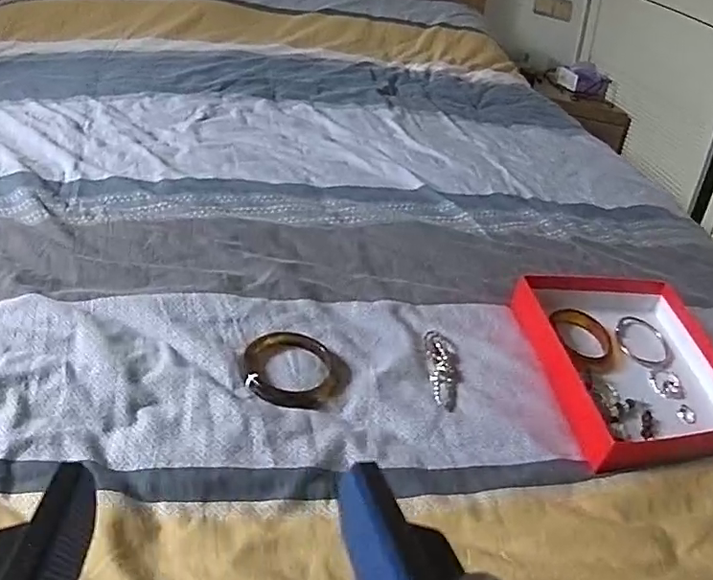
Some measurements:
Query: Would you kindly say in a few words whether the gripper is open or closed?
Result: It is open
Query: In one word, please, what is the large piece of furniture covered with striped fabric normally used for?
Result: Sleeping
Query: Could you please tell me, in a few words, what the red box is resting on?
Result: The striped bedding
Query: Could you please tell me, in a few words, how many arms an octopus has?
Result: Eight arms
Query: depth of the red box at pixel 554,361
Measure in m. No need to be exact.
Result: 0.49 meters.
